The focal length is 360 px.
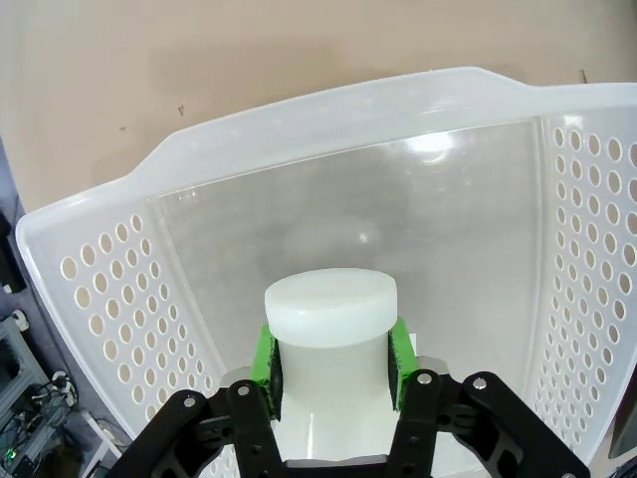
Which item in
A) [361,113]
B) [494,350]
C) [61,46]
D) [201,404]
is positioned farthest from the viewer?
[494,350]

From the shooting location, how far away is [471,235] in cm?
15.7

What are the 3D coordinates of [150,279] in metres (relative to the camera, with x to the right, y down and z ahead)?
(-0.077, 0.017, 0.155)

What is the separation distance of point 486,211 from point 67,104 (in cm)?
21.4

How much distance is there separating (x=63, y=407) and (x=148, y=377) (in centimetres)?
200.5

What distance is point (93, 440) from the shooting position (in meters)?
1.67

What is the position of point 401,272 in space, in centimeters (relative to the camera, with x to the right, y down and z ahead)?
(4.0, 1.4, 16.7)

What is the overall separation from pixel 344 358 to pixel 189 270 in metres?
0.09

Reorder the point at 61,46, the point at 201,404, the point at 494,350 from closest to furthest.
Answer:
the point at 201,404 → the point at 61,46 → the point at 494,350

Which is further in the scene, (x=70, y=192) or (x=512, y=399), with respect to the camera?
(x=70, y=192)

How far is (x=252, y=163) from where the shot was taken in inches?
2.96

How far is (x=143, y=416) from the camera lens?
12.8 cm

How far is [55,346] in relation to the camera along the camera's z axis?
1.39 m

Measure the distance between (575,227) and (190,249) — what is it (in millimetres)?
179

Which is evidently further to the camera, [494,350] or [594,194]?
[494,350]

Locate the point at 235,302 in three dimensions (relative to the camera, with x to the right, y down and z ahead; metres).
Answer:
(-0.042, 0.030, 0.179)

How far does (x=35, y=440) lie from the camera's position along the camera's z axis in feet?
3.94

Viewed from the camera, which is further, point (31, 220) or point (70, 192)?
point (70, 192)

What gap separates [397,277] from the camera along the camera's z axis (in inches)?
6.62

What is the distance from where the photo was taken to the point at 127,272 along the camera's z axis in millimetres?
139

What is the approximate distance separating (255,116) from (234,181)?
3.39 inches

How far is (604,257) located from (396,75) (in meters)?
0.11

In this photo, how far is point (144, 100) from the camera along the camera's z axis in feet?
0.47
